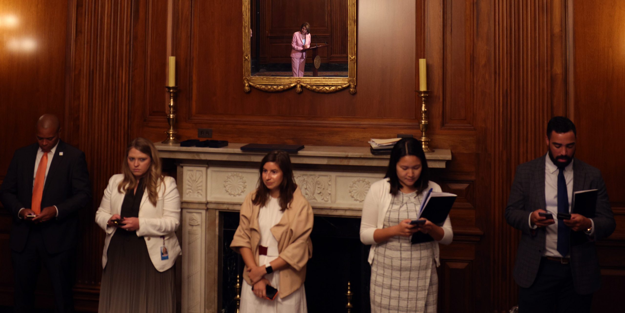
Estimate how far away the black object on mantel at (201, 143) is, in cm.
452.3
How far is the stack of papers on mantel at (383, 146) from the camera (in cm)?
421.1
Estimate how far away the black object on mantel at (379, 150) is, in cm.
421.5
